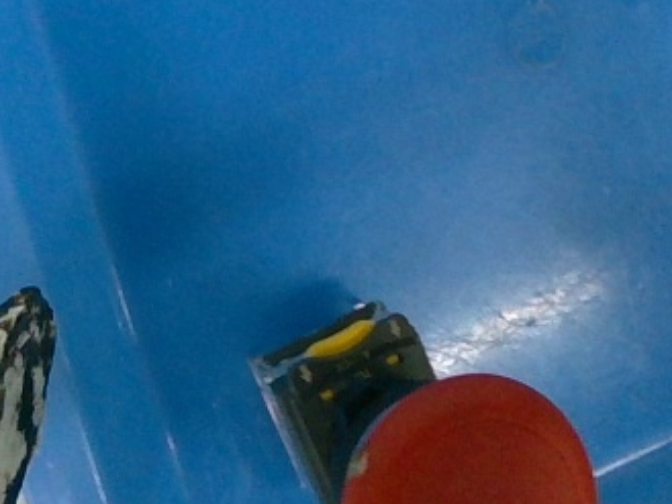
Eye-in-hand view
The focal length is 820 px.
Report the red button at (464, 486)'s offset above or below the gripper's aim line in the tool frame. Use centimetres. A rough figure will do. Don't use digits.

Three centimetres down

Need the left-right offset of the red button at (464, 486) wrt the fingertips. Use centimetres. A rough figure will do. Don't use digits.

One centimetre to the right

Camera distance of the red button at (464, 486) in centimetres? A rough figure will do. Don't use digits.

Eleven centimetres

